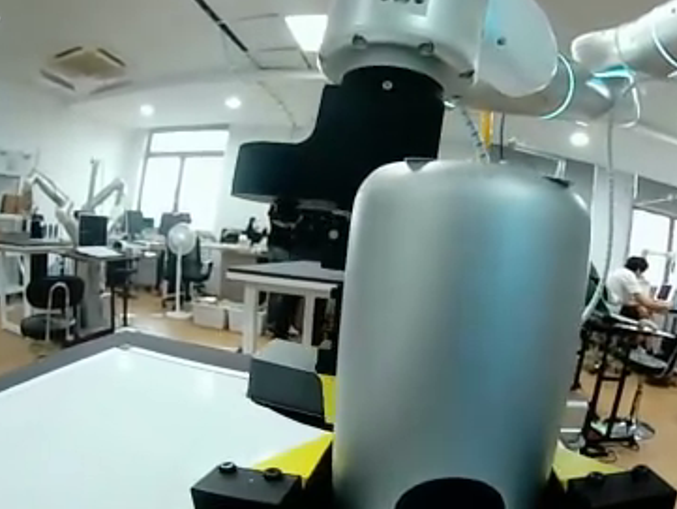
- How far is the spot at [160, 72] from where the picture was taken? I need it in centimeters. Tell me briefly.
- The spot at [160, 72] sits about 389.0 centimetres away.
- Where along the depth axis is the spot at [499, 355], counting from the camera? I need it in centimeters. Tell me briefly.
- Roughly 6.5 centimetres.
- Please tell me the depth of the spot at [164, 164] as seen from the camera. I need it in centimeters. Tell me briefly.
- Estimated at 579.4 centimetres.
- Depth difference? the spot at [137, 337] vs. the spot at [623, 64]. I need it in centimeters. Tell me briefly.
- 15.6 centimetres, approximately.
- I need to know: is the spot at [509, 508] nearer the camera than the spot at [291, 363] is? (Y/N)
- Y
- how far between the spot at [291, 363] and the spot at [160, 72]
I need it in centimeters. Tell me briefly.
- approx 475.0 centimetres
